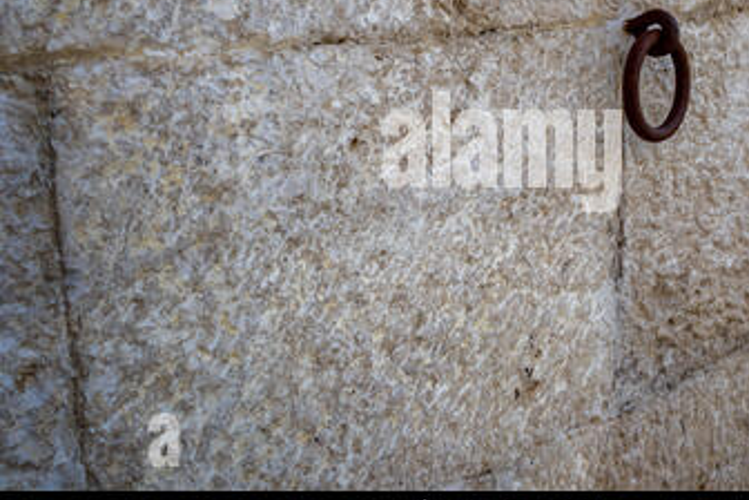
Relative to the camera, the weathered limestone block at pixel (326, 264) sits at a depth of 43.7 inches.
The width across the weathered limestone block at pixel (326, 264) works out to 19.0 inches.
The estimate for the length of the rusty iron ring is 5.1 inches.
